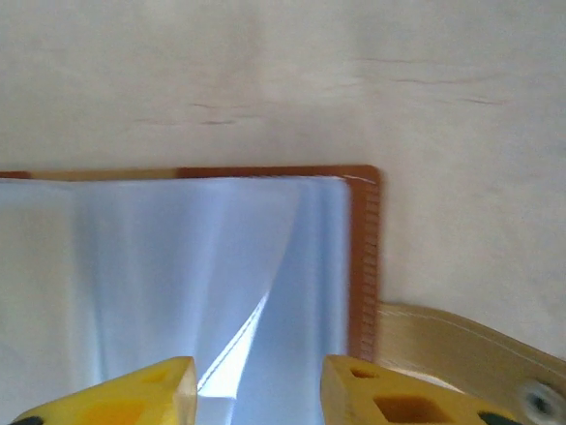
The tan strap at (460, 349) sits 2.2 in from the gripper's fingertips.
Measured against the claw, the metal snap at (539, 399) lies right.
